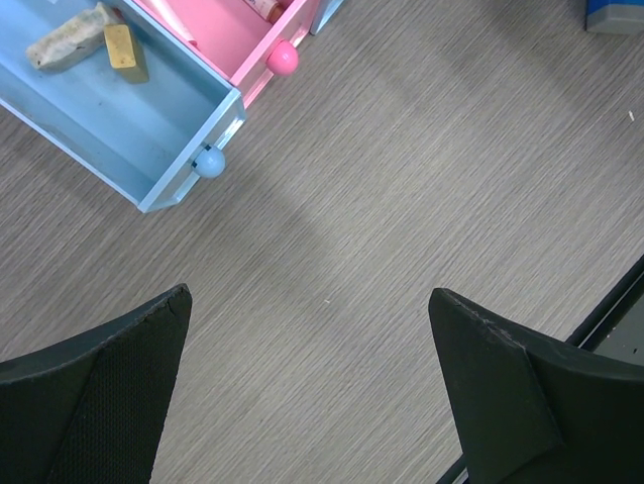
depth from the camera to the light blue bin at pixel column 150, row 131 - 24.9 cm
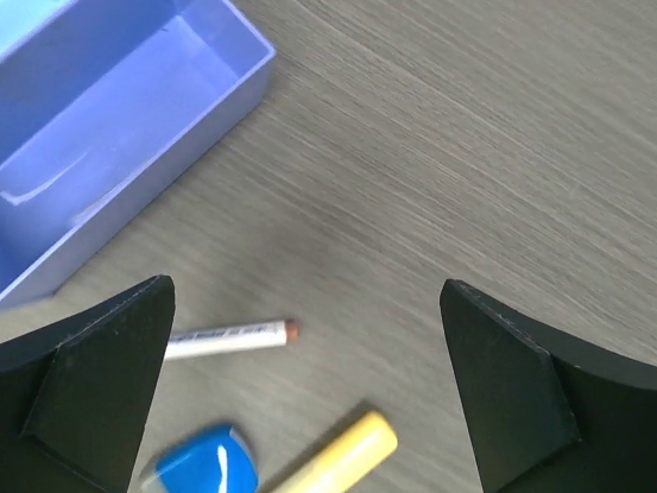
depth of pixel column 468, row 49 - 29.1 cm
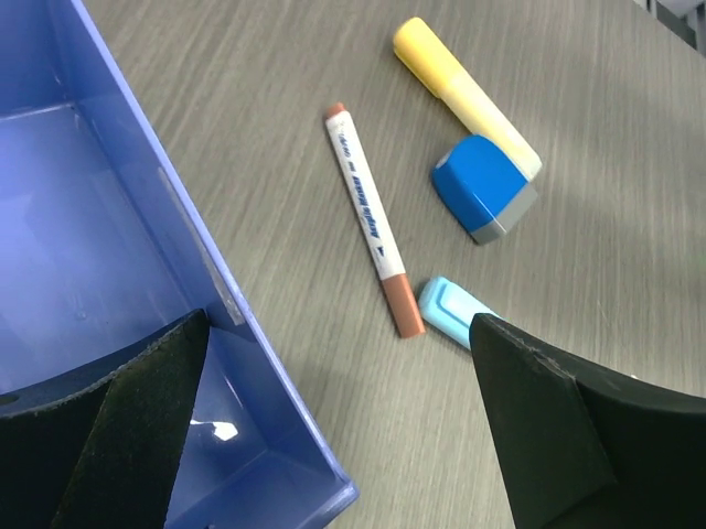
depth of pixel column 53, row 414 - 7.0 cm
